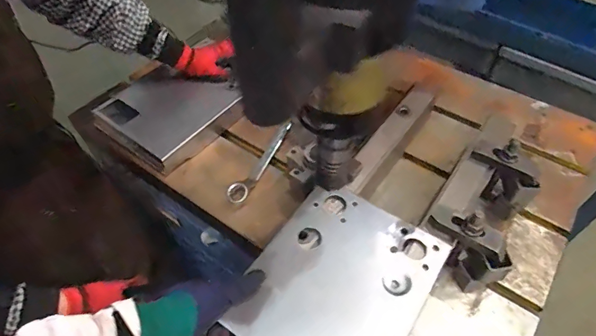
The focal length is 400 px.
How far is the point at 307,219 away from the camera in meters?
0.553

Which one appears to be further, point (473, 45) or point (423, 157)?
point (473, 45)

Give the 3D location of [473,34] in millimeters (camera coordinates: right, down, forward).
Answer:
(513, -391, 1171)

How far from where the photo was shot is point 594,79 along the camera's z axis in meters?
1.122

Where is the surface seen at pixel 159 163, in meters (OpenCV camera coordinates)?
(-0.241, -0.008, 0.693)

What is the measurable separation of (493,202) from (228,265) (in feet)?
1.677

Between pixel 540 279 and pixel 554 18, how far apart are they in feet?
2.676

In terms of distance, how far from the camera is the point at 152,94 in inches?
30.84

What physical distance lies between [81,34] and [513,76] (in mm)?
1158

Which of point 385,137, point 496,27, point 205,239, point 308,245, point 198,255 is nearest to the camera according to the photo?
point 308,245

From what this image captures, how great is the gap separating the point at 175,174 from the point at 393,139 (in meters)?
0.384

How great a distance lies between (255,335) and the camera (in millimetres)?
462

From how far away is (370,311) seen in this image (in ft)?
1.558

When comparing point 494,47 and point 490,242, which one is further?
point 494,47

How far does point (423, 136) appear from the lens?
2.538 ft

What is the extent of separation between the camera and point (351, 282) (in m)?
0.496

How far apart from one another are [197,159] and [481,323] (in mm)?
529

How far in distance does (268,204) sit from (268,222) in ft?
0.108

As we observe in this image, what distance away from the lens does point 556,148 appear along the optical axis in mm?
736

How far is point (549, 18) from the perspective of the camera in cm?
108.2

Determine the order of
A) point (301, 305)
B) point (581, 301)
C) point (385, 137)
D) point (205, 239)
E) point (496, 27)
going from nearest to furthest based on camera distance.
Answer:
point (301, 305), point (385, 137), point (205, 239), point (496, 27), point (581, 301)

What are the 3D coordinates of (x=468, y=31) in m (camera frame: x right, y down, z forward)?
(0.495, -0.397, 1.165)

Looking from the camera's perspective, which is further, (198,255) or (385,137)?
(198,255)
